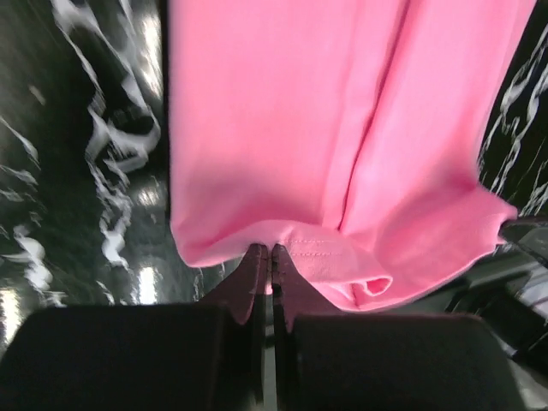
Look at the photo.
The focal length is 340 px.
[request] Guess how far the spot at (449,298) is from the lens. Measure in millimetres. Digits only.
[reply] 410
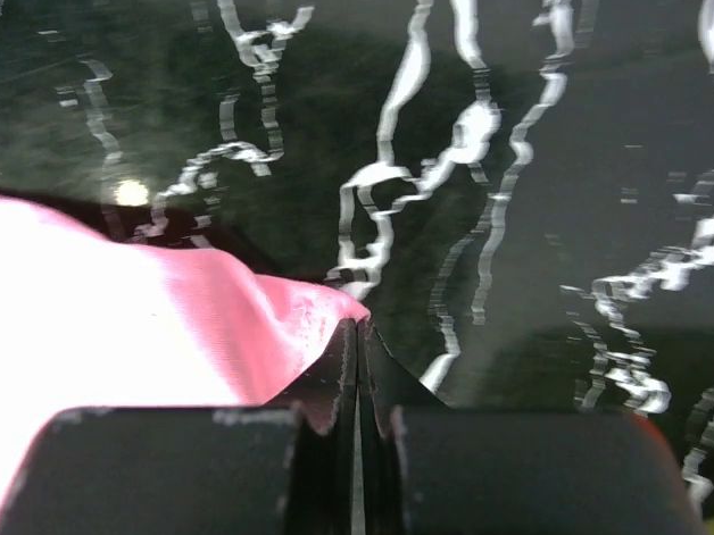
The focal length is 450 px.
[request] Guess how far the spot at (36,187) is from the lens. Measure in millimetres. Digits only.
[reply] 141
